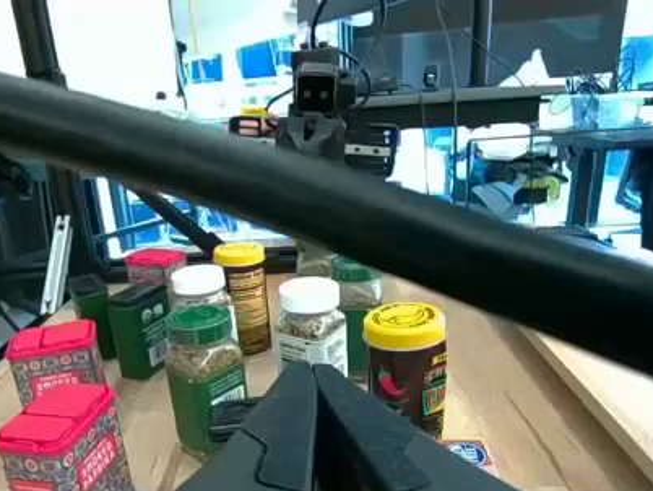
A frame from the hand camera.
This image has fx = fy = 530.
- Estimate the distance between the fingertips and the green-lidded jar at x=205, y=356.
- Approximately 24.6 cm
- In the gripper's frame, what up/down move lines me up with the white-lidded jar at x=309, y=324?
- 9.8 cm down
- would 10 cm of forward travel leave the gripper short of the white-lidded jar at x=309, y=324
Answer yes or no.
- Yes
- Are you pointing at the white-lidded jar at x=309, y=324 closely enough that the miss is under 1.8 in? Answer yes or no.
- No
